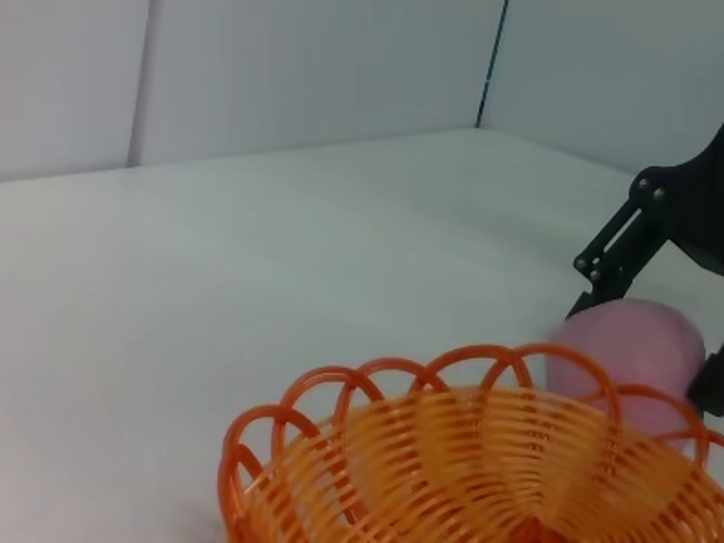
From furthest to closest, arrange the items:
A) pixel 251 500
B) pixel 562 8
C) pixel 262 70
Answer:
pixel 562 8, pixel 262 70, pixel 251 500

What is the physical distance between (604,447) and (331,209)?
0.298 m

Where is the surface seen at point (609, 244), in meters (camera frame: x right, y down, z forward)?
(0.091, -0.010, 0.405)

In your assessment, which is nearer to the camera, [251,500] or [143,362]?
[251,500]

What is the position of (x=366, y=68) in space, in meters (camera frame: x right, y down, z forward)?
(0.003, -0.131, 0.715)

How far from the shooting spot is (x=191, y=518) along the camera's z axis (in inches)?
11.87

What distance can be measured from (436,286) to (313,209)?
0.105 metres

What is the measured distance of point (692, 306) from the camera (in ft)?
1.776

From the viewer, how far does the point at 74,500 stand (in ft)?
0.988

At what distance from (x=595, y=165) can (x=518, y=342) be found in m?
0.381

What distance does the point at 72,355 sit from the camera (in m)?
0.377

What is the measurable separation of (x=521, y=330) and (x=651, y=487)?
0.174 metres

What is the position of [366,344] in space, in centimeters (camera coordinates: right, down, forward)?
(0.2, 2.8, 42.8)

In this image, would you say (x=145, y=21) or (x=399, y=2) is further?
(x=399, y=2)

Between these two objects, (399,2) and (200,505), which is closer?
(200,505)

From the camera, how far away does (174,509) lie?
12.00 inches

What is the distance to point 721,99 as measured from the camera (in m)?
0.765

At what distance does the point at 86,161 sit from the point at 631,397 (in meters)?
0.324

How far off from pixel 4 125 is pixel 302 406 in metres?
0.235

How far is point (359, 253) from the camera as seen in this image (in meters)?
0.528

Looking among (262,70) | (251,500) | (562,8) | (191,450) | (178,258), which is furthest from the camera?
(562,8)

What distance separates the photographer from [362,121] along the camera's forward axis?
73.4 cm

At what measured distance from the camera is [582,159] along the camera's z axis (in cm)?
82.1
